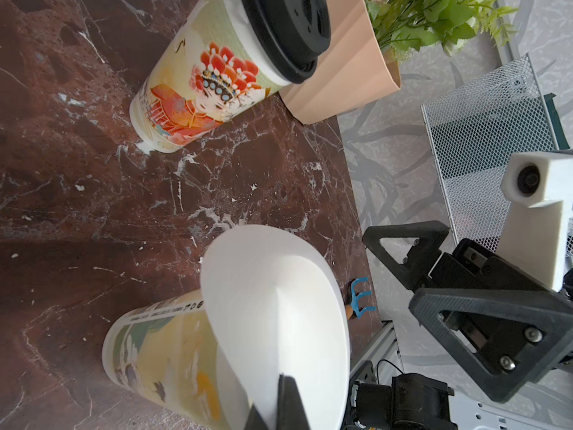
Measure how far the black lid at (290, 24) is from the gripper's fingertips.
Approximately 18.6 cm.
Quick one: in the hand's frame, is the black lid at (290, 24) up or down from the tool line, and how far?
12.3 cm up.
